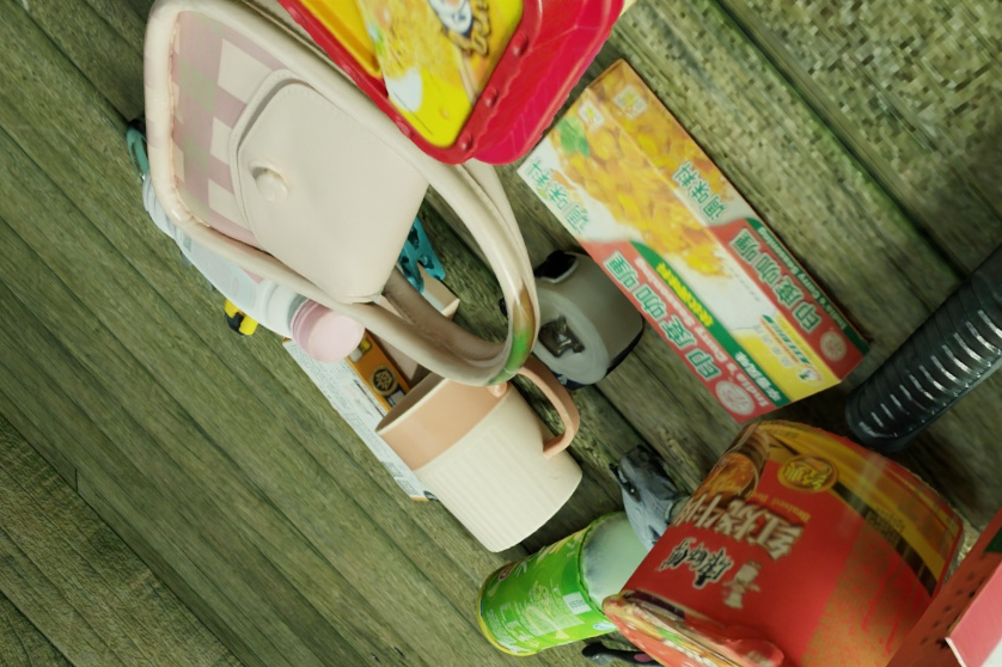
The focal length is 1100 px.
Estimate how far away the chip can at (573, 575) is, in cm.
74.6
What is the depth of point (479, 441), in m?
0.631
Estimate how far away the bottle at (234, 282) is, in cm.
68.8
